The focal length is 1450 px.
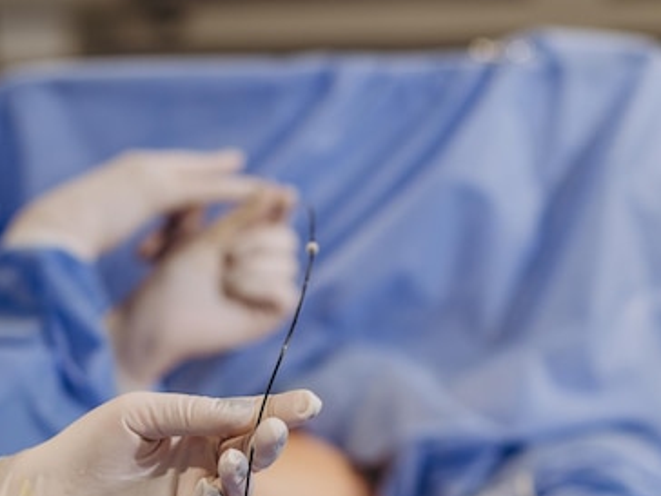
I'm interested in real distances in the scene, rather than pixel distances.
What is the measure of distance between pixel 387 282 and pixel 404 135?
0.52ft

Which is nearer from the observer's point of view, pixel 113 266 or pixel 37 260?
pixel 37 260

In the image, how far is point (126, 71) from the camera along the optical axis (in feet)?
4.30

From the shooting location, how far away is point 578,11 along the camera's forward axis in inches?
139

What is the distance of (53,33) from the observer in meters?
3.38

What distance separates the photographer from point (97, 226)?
3.32ft

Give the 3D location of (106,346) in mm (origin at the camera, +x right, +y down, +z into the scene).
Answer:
(-130, 57, 846)

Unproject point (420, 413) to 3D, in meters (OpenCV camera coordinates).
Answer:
(0.07, 0.12, 1.05)

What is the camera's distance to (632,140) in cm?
119

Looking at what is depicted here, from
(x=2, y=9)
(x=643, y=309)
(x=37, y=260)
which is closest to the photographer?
(x=37, y=260)

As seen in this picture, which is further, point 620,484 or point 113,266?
point 113,266

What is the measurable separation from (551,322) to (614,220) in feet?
0.32

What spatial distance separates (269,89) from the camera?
129cm

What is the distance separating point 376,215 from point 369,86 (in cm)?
13

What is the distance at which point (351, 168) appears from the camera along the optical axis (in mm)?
1258

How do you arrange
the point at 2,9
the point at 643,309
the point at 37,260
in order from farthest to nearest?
1. the point at 2,9
2. the point at 643,309
3. the point at 37,260

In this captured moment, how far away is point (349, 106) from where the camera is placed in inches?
50.3

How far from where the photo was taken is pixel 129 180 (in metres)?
1.04

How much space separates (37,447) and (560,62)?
83 cm

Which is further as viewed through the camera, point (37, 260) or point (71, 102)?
point (71, 102)

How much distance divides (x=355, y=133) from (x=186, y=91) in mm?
155

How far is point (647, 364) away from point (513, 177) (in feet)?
0.67

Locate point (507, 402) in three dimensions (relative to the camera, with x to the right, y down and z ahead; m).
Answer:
(0.13, 0.11, 1.07)
